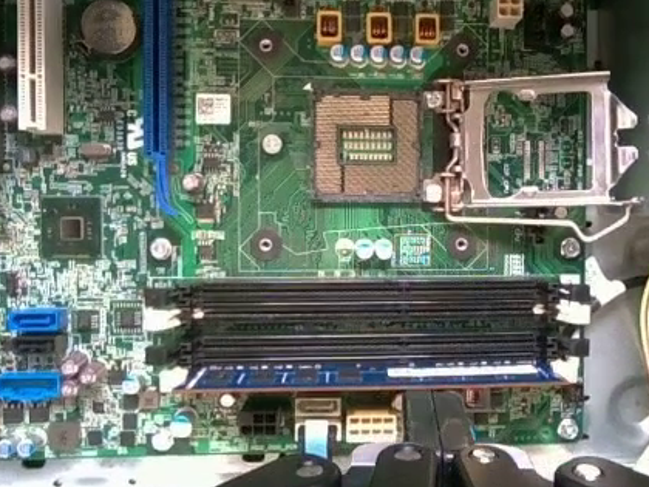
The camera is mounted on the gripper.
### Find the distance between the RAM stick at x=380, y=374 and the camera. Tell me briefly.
The distance between the lens and the RAM stick at x=380, y=374 is 0.220m.

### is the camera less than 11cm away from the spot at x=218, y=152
no

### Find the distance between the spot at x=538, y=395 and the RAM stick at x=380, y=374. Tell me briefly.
The straight-line distance between the spot at x=538, y=395 and the RAM stick at x=380, y=374 is 0.068m.

